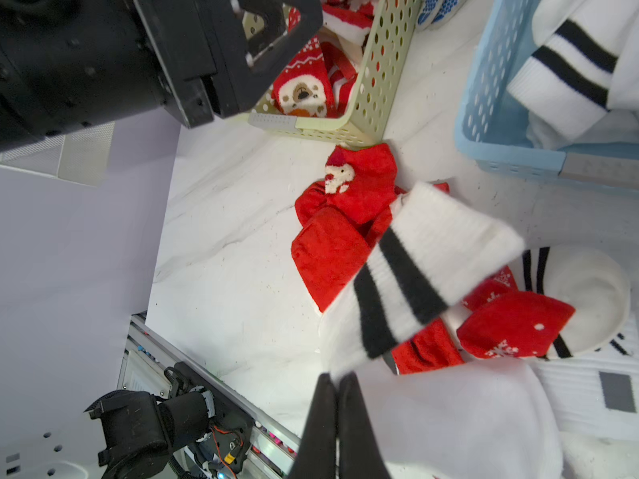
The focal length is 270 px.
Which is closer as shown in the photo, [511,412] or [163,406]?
[511,412]

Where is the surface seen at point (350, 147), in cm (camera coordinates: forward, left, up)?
(31.9, -3.8, 10.3)

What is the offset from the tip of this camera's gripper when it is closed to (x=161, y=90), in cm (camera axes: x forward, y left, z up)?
(4.0, 8.4, 11.7)

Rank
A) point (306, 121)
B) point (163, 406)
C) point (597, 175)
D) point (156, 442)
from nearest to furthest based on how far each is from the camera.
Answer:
point (597, 175) < point (306, 121) < point (156, 442) < point (163, 406)

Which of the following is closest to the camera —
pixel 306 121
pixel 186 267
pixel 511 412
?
pixel 511 412

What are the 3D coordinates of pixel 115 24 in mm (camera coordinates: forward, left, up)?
(116, 85, 84)

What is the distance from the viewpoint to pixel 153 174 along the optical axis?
23.67 inches

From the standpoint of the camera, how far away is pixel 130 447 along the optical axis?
310 mm

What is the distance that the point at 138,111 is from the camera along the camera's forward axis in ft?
0.457

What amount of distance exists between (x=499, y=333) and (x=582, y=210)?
0.414 ft

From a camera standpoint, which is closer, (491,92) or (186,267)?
(491,92)

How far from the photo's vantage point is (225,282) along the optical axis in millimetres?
446

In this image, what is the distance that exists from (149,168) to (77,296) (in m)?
0.269

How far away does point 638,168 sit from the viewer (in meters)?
0.127

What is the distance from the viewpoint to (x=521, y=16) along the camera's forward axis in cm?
21.3

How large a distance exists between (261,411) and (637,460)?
364 millimetres

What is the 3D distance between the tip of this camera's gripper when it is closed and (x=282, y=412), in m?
0.303

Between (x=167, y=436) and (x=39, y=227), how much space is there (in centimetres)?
40.8

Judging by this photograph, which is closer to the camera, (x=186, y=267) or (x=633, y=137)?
(x=633, y=137)

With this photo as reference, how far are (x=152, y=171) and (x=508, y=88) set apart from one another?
645 mm

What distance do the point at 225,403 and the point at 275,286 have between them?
18.0cm

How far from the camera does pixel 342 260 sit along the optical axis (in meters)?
0.264

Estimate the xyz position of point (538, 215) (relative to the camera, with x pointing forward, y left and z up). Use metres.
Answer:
(0.215, -0.184, 0.019)

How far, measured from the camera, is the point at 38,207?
1.593 feet

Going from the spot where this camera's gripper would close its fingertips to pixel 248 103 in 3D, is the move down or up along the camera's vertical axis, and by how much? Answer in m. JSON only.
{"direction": "up", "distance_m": 0.116}

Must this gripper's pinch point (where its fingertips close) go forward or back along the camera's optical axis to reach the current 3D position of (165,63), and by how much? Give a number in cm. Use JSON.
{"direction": "forward", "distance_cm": 1.7}

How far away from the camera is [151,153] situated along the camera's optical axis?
0.590 m
